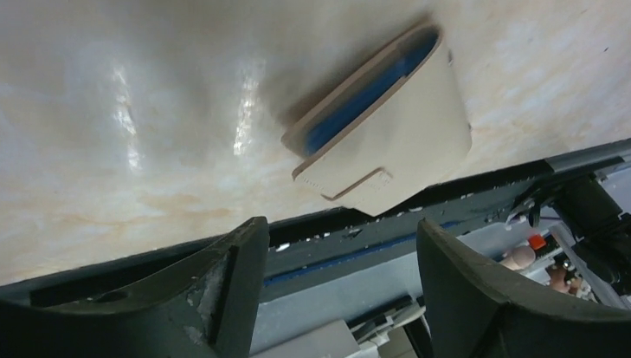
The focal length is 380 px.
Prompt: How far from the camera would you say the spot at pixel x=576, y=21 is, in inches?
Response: approx. 6.9 in

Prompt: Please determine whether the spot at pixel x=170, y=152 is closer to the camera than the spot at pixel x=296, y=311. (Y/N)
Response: Y

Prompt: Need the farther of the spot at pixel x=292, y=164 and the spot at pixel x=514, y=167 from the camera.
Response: the spot at pixel x=514, y=167

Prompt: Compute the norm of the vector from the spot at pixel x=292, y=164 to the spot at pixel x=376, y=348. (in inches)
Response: approx. 38.6 in

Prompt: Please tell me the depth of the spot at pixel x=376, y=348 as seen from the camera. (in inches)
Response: approx. 40.3 in

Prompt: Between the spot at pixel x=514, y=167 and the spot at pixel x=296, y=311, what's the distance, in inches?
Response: approx. 11.7 in

